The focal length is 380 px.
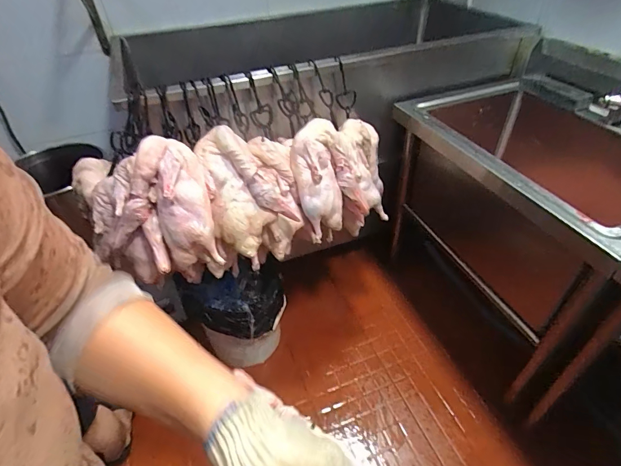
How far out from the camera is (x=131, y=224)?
2.783 ft

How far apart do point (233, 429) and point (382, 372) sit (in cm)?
123.3

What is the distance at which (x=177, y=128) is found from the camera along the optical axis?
99.6 cm

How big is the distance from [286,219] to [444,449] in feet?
2.921

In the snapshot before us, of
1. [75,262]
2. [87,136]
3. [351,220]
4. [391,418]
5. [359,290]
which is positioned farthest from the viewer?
[359,290]

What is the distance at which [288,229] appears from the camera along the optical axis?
1008mm

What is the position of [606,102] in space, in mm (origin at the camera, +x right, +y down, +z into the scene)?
(875, -386, 1111)

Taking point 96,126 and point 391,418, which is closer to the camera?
point 391,418

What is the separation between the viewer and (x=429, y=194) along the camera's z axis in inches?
52.52

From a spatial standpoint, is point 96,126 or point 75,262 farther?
point 96,126

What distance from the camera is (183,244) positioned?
0.831 meters

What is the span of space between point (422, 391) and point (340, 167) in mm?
852

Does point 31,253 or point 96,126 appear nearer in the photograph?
point 31,253

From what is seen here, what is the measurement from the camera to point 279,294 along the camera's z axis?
4.600ft

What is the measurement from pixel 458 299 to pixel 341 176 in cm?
87.4

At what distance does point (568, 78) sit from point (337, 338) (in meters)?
1.292

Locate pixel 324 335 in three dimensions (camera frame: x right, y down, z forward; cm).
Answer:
(5.6, 41.8, 153.4)

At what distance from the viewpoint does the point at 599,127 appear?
1.196 meters

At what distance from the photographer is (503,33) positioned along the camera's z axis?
4.628ft

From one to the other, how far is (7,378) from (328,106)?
3.528ft

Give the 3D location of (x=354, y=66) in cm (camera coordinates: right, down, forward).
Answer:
(14.4, -54.5, 123.4)

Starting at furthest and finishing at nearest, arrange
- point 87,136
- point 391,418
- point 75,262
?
point 87,136 → point 391,418 → point 75,262

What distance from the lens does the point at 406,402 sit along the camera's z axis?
4.212 feet
